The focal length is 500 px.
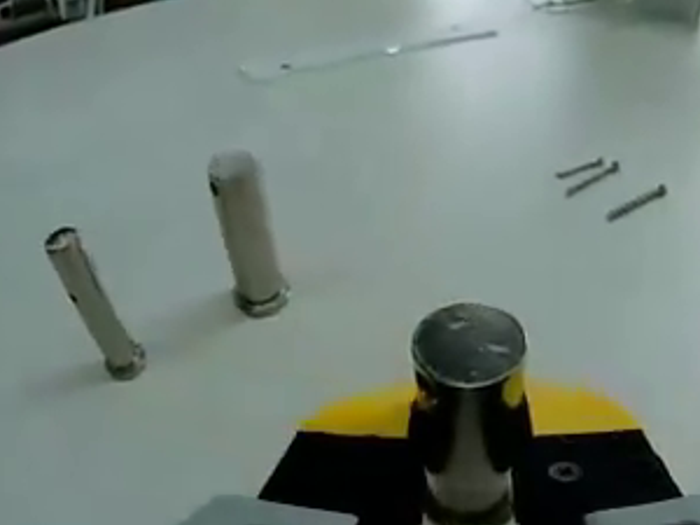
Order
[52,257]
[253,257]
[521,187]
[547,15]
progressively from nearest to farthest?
[52,257]
[253,257]
[521,187]
[547,15]

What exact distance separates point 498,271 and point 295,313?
91 mm

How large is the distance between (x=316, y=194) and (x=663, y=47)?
0.504 meters

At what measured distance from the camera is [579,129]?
1.025 ft

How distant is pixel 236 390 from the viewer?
17.8cm

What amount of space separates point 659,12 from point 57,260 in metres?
0.897

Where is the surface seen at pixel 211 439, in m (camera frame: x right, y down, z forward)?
(-0.051, 0.063, 0.163)

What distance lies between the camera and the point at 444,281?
0.214 metres

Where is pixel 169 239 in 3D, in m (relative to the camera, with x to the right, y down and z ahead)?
(-0.097, -0.009, 0.251)

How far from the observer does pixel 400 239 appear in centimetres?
23.8

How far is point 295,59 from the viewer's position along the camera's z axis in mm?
456

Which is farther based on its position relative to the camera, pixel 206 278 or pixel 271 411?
pixel 206 278

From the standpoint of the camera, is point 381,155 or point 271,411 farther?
point 381,155

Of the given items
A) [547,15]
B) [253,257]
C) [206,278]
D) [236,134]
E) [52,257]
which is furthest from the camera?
[547,15]

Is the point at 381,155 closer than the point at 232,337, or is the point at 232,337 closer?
the point at 232,337

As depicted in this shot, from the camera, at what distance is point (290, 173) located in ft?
0.958

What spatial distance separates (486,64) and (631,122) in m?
0.162

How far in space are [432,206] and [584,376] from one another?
0.124 metres

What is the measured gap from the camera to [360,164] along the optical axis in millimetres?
294

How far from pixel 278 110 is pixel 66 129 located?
0.200m

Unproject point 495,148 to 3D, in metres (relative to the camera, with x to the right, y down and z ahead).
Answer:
(0.093, -0.073, 0.299)

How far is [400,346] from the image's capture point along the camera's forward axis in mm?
189

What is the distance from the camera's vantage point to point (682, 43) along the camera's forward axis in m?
0.495
